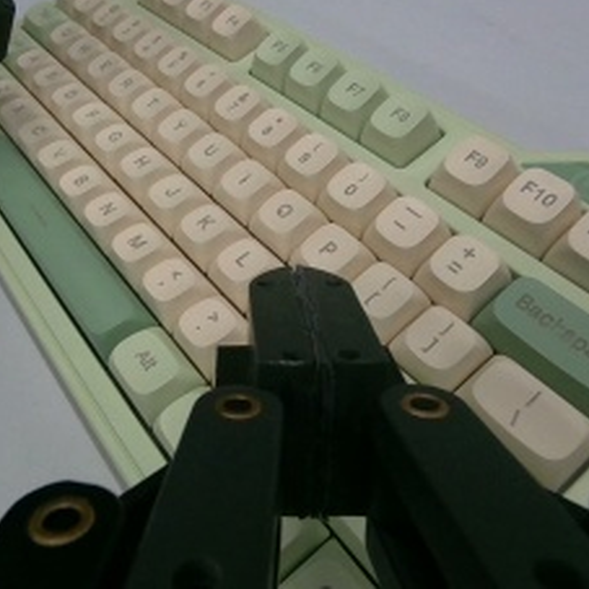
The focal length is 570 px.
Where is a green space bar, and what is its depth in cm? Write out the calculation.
Position in the image: (102, 304)
Endpoints: (31, 258), (80, 223)
Apparent size = √((80 - 31)² + (258 - 223)²) = 60 px
Physical size ≈ 1.8 cm
Depth = focal length · physical size / apparent size = 570 · 1.8 / 60 = 17.1 cm
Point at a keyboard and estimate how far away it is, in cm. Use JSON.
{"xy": [180, 154], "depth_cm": 19.0}
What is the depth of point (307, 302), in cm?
8.9
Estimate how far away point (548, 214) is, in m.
0.138
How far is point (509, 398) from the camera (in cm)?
12.0
